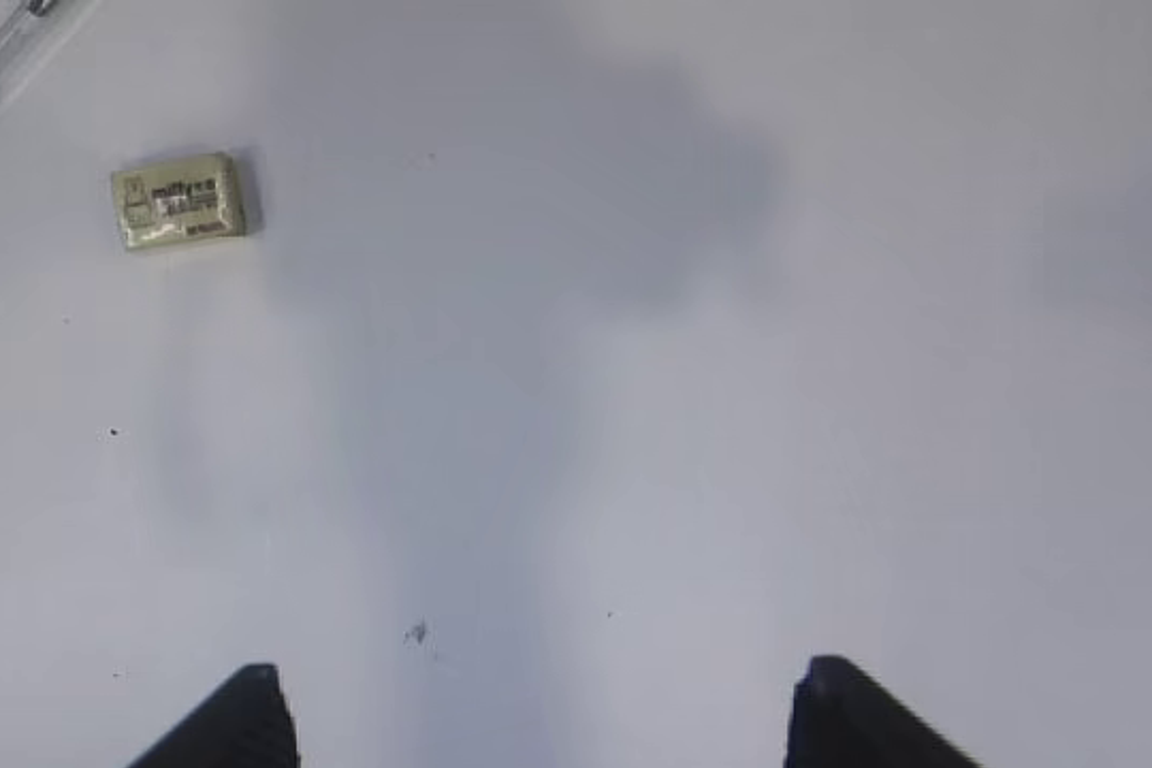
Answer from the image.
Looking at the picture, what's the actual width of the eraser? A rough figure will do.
2 cm

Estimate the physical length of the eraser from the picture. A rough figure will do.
3 cm

